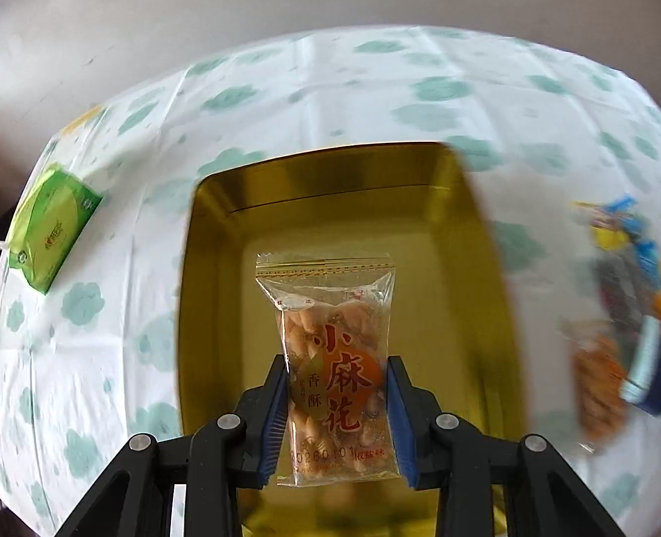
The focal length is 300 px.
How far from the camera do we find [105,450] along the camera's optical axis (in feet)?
0.55

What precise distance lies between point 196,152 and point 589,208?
38.1cm

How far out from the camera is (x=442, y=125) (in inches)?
9.73

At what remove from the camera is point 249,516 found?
0.471 ft

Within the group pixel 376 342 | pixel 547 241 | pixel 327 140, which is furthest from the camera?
pixel 327 140

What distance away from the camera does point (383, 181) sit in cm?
21.3

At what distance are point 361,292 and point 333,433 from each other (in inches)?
2.15

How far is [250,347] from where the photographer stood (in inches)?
7.45

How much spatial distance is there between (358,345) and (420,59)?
359 millimetres

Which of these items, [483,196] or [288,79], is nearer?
[483,196]

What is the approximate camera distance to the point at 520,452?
57 millimetres

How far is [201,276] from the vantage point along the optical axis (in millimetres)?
182

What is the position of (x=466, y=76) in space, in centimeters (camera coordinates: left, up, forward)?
(-15.5, 22.8, 27.9)

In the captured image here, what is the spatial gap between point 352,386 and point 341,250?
0.392 feet

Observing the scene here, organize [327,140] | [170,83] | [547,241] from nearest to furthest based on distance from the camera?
[547,241] < [327,140] < [170,83]

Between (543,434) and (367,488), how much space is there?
12.3cm

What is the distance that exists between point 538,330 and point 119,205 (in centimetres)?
39.0

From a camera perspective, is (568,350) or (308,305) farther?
(568,350)

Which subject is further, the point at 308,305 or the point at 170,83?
the point at 170,83

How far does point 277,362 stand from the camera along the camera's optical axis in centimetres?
10.7

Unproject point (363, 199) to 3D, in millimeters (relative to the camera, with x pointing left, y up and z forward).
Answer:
(-25, 51, 222)

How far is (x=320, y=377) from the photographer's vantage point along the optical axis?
0.10 metres

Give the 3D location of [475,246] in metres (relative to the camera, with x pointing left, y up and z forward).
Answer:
(-0.087, 0.014, 0.169)
